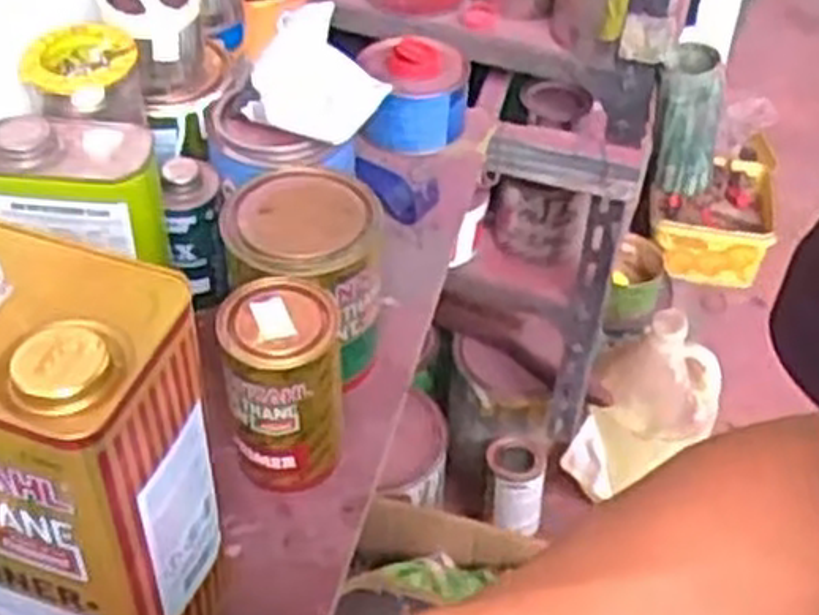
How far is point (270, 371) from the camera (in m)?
0.676
